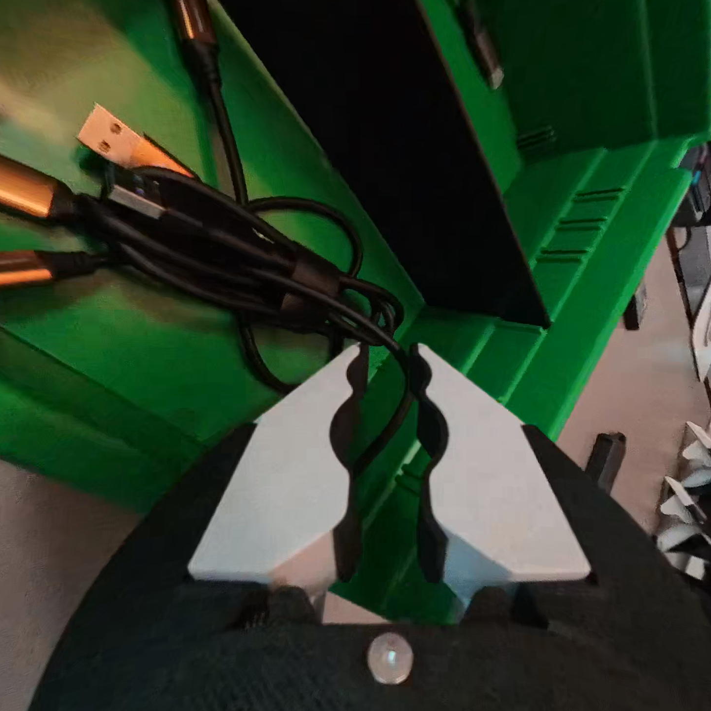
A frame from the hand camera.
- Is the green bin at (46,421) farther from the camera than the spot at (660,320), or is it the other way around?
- The spot at (660,320).
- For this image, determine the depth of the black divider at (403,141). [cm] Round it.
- 15 centimeters.
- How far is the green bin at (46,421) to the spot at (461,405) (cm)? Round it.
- 10 centimeters.
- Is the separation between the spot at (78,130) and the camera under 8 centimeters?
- No.
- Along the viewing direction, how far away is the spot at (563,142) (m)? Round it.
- 0.25 meters.
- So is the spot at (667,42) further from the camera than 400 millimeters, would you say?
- No.
